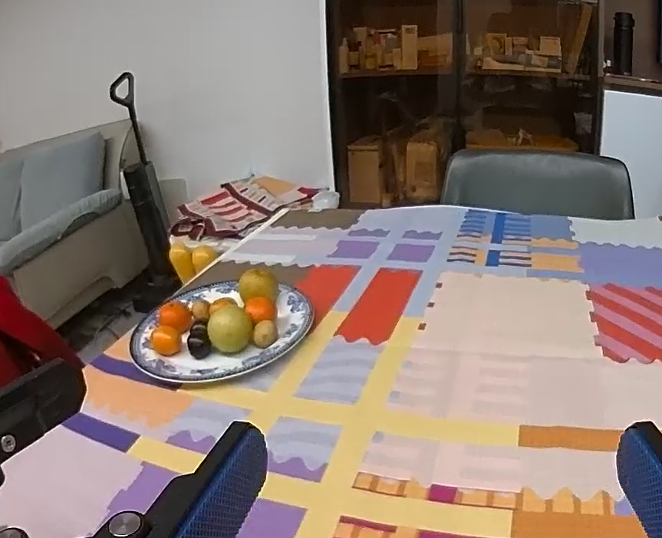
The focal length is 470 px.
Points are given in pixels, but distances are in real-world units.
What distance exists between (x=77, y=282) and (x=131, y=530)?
2.20 meters

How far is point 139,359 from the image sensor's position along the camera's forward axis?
1.564 feet

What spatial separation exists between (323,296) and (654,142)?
3.498 feet

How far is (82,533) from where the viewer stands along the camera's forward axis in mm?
290

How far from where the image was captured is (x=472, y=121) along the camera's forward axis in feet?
4.45

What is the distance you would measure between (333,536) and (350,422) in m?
0.11

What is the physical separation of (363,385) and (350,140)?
4.201 ft

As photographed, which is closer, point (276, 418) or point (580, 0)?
point (276, 418)

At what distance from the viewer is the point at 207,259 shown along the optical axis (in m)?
1.46

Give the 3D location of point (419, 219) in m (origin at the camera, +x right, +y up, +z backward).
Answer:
(0.154, 0.087, -0.820)

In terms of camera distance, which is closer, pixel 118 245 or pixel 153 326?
pixel 153 326

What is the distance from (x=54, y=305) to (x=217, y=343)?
1.77m

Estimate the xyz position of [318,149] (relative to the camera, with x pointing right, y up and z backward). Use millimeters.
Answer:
(-62, 484, -1901)

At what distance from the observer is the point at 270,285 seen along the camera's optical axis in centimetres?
55.8

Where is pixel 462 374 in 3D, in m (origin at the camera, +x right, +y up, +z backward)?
(0.119, -0.098, -0.417)

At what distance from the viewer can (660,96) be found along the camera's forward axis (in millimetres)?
990

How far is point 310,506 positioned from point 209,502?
0.25 m

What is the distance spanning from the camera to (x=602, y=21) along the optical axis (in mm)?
1062

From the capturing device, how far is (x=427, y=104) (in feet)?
4.72

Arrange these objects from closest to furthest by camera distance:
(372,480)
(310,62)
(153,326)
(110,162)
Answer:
(372,480) → (153,326) → (310,62) → (110,162)

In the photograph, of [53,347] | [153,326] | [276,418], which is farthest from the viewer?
[53,347]

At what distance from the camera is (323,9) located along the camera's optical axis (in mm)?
1349

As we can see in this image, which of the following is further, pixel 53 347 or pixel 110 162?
pixel 110 162
